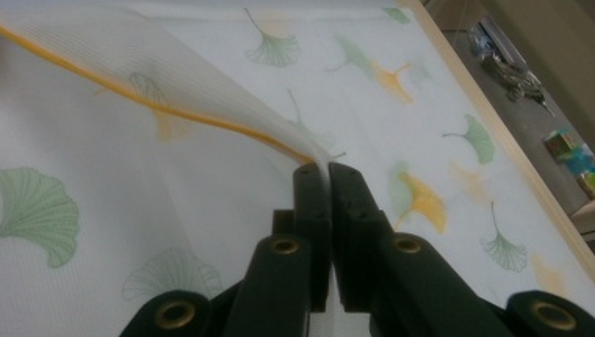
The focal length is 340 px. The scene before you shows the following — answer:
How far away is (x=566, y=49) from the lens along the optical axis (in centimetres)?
124.2

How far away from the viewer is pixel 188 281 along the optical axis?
0.176m

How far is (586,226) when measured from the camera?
57.96 inches

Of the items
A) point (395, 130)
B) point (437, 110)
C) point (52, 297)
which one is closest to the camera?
point (52, 297)

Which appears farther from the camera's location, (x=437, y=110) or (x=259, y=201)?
(x=437, y=110)

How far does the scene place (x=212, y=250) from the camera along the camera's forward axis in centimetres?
18.9

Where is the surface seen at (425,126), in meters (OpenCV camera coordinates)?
(0.121, -0.040, 0.323)

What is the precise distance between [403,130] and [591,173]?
2.040 metres

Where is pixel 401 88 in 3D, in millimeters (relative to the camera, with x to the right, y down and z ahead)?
(102, -78, 334)

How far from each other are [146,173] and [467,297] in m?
0.178

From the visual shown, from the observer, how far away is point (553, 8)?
4.062ft

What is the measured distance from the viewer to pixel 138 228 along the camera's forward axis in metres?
0.177

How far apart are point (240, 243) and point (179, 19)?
6.84 inches

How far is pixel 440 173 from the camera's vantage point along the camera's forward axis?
303mm

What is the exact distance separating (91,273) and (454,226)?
258 millimetres

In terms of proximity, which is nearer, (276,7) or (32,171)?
(32,171)

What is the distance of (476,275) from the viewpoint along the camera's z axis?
0.878ft

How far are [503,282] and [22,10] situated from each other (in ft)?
1.286

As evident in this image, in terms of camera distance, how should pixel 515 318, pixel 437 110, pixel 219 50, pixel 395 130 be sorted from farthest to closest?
pixel 437 110 → pixel 395 130 → pixel 219 50 → pixel 515 318

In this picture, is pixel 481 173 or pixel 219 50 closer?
pixel 219 50

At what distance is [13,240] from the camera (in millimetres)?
152

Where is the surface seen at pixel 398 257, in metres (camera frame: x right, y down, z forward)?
(0.020, 0.017, 0.066)

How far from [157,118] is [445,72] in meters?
0.315
